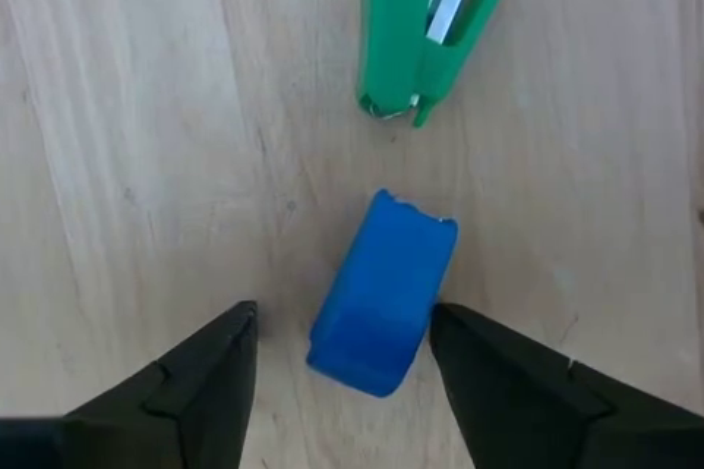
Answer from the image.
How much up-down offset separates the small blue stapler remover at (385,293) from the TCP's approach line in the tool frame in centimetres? up by 1.4 centimeters
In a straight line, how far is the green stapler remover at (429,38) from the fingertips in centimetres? 6.1 centimeters
